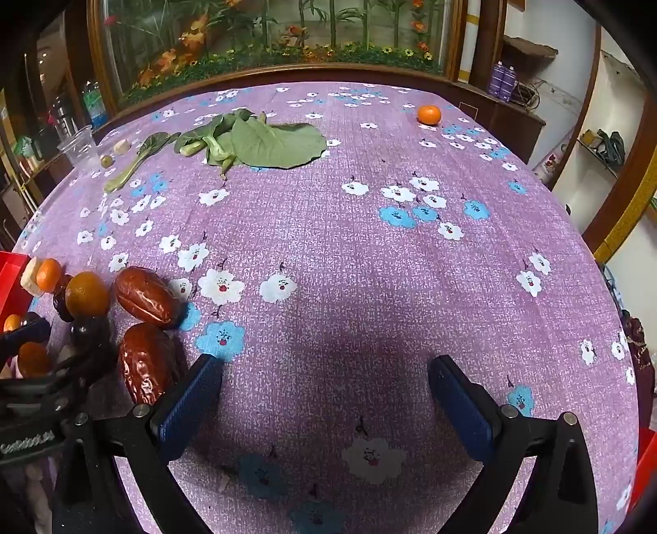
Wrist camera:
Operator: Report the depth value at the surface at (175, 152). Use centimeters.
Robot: 25.2 centimeters.
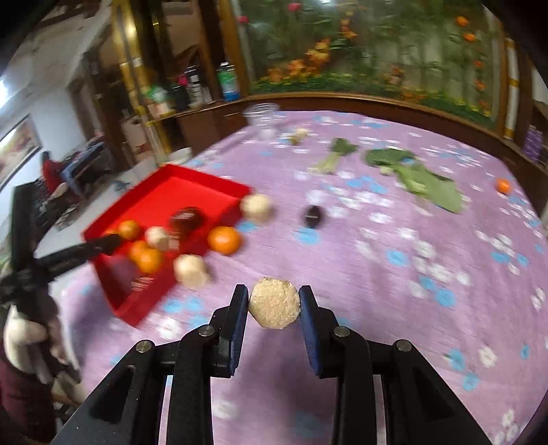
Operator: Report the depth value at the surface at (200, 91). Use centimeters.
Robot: 144.7 centimeters.
